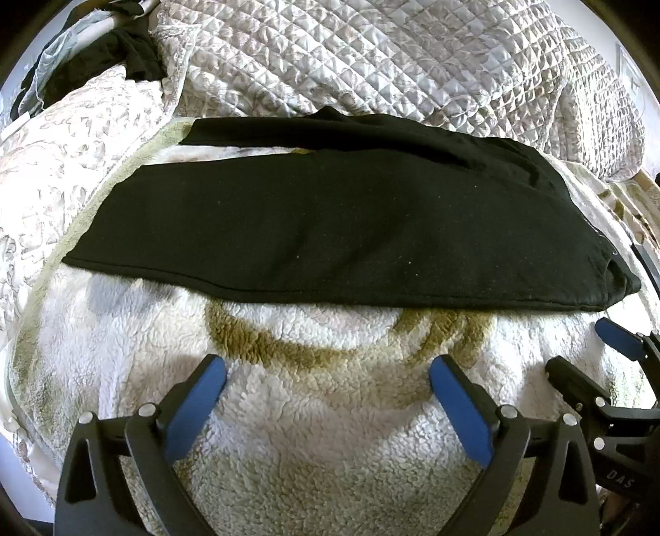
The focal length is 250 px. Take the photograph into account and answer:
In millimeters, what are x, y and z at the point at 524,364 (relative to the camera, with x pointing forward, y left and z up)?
(101, -107, -44)

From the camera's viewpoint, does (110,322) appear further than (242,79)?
No

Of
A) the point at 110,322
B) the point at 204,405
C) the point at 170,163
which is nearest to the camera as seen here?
the point at 204,405

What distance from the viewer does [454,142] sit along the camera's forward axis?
267mm

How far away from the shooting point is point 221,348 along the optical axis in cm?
11.4

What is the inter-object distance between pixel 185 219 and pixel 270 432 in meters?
0.157

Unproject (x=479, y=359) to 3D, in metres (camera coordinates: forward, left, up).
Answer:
(0.105, -0.076, -0.038)

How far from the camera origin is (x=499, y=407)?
0.061m

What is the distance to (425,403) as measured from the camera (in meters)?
0.095

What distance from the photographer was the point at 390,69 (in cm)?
31.0

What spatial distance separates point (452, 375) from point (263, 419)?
0.077 m

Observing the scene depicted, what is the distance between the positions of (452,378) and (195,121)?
0.429 metres

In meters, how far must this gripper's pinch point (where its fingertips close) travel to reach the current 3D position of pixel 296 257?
0.055

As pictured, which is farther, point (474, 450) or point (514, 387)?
point (514, 387)

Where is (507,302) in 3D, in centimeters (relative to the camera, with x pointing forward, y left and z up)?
(12.1, -10.6, -1.1)

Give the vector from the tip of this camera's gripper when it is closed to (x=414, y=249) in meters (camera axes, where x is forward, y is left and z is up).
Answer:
(0.015, -0.054, 0.055)

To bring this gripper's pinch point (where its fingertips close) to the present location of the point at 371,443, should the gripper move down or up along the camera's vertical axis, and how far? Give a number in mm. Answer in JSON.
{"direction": "down", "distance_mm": 29}

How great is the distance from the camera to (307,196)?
185mm

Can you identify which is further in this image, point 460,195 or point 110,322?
point 460,195

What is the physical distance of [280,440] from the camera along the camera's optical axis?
0.280 feet

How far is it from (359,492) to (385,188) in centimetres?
19.7

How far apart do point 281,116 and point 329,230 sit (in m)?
0.327

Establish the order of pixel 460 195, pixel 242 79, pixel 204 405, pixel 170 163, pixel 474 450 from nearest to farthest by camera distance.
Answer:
pixel 474 450, pixel 204 405, pixel 460 195, pixel 170 163, pixel 242 79

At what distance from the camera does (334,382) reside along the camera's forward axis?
4.09 inches

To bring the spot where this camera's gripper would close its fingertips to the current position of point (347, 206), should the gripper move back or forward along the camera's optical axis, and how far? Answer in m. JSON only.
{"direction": "forward", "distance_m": 0.045}

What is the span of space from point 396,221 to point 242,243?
0.333 feet

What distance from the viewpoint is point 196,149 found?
26.3 centimetres
